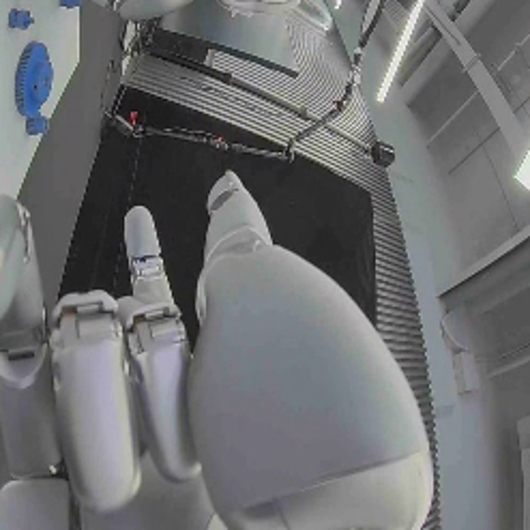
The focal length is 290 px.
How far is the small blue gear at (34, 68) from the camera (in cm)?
23.2
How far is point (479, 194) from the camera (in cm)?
215.4
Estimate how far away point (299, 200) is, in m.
1.177
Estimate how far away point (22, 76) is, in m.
0.205
